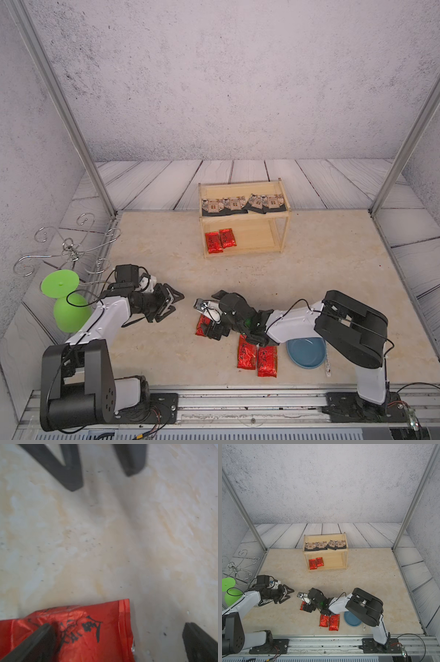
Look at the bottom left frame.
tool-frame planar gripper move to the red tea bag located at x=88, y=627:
2.3 centimeters left / 0.1 centimeters down.
